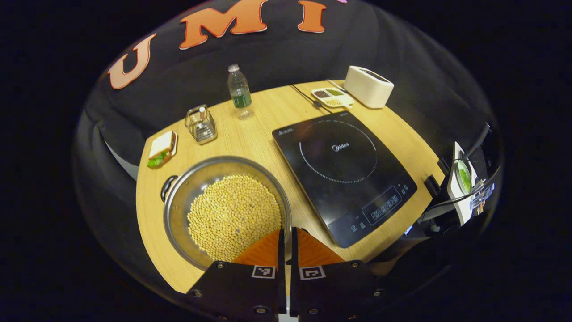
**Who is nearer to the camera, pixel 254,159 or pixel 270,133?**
Pixel 254,159.

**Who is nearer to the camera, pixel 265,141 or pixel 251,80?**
Pixel 265,141.

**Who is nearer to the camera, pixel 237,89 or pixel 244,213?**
Pixel 244,213.

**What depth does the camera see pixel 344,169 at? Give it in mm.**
279 mm.

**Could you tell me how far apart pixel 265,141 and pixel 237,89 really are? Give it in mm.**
203 mm.

